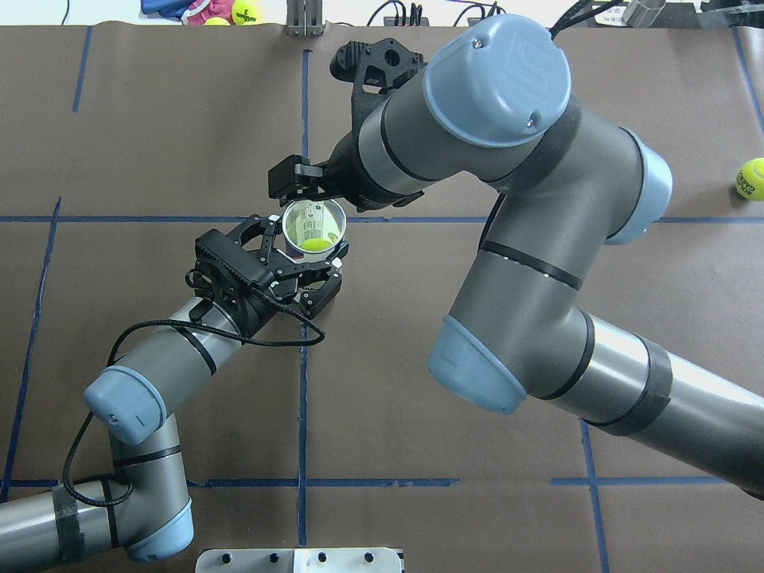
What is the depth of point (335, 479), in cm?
75.9
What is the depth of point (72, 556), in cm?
56.4
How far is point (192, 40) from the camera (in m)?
1.03
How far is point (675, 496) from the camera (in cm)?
75.6
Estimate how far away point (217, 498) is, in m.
0.75
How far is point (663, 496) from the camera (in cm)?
75.8
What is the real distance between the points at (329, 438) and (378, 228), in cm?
33.6
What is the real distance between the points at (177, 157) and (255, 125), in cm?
14.4
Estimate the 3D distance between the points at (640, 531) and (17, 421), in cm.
86.3
